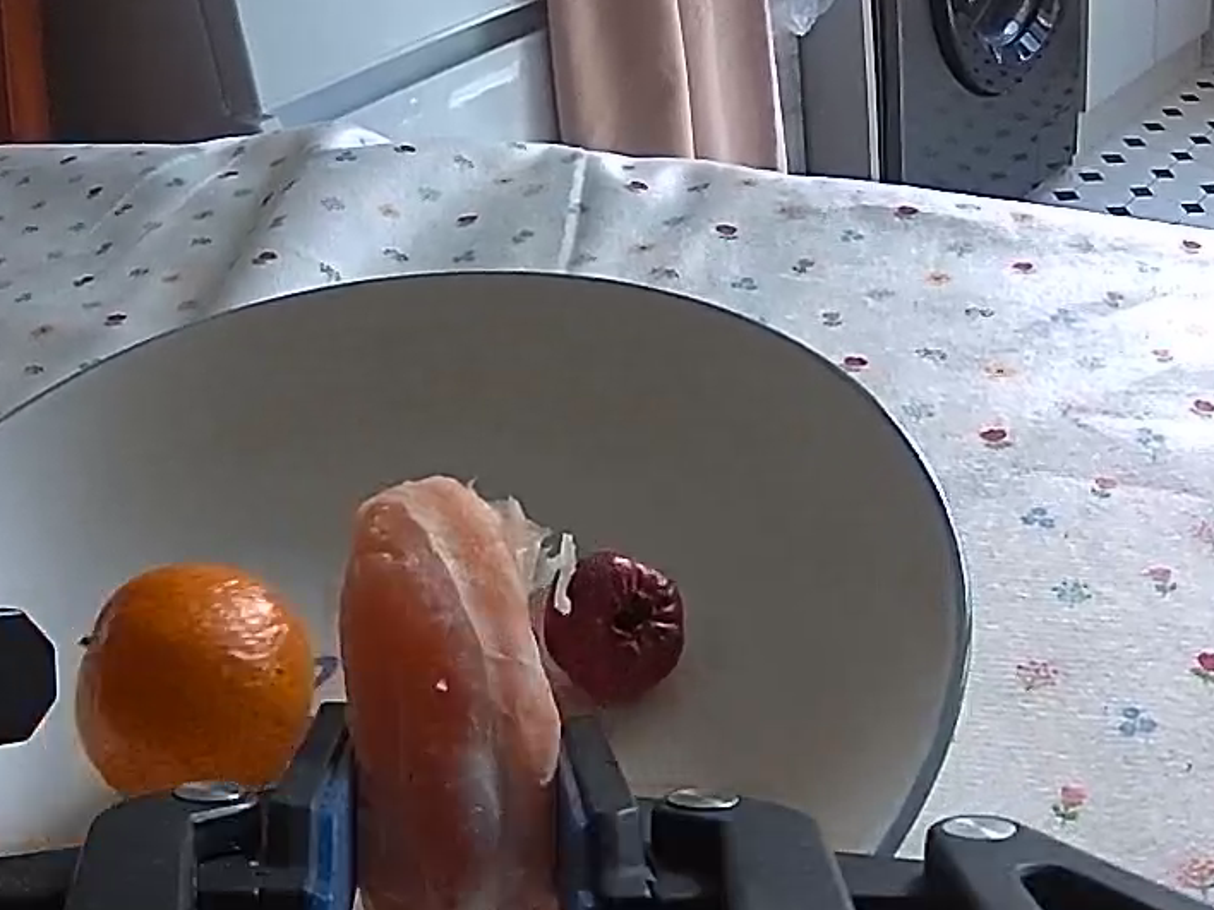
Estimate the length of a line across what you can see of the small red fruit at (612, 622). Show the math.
Real size ≈ 2.4 cm
Edge pixels: (569, 579), (666, 676)
Size in the image = √((666 − 569)² + (676 − 579)²) = 137 px
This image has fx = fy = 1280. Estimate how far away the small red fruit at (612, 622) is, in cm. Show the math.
Depth = focal length × real size ÷ size in the image = 1280 × 2.4 ÷ 137 = 22.4 cm
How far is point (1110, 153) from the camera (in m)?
1.970
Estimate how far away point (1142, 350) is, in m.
0.291
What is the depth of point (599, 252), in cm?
37.4
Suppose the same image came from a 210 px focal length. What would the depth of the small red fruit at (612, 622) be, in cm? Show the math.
Depth = focal length × real size ÷ size in the image = 210 × 2.4 ÷ 137 = 3.7 cm
